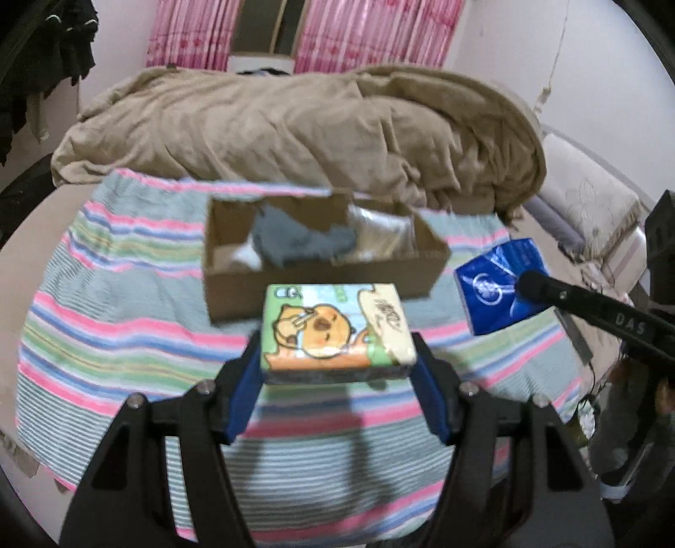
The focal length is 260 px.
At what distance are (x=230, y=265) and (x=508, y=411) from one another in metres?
0.225

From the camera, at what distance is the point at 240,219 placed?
0.924 feet

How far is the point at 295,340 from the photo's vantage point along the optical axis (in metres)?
0.093

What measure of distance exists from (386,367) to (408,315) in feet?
0.655

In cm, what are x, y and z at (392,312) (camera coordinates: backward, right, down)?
(-11.0, 2.5, 1.7)

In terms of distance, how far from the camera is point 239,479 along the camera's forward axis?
0.126 metres

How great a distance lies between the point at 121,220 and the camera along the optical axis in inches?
10.54

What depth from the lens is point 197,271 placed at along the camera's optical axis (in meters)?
0.272

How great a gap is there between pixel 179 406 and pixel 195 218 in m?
0.317

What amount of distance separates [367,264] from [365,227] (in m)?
0.054

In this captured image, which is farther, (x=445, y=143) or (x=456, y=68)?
(x=456, y=68)

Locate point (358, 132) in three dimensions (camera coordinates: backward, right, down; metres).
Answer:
(-0.405, 0.039, -0.245)

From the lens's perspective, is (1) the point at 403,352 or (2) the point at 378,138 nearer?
(1) the point at 403,352

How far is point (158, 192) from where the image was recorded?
0.314 m

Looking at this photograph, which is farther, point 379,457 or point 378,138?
point 378,138

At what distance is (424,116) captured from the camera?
1.418ft

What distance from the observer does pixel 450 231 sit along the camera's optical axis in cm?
45.0

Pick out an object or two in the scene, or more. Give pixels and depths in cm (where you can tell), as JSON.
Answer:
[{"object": "clear plastic bag", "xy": [382, 229]}, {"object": "striped blanket", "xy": [110, 337]}, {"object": "pillow", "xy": [591, 202]}, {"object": "cardboard box", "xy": [320, 274], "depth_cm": 22.0}, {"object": "grey cloth", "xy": [295, 240], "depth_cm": 21.3}, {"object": "bunched tan duvet", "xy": [295, 126], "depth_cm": 40.4}]
